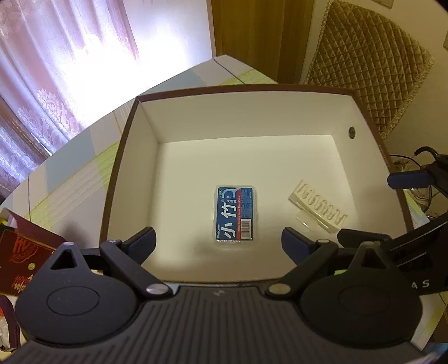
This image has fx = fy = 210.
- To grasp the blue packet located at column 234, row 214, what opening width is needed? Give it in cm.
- Roughly 4.9 cm.
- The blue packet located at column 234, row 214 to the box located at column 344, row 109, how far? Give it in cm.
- 24.8 cm or so.
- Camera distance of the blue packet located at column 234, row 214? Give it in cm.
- Roughly 27.2 cm.
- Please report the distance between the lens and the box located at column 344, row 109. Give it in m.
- Its depth is about 0.288 m.
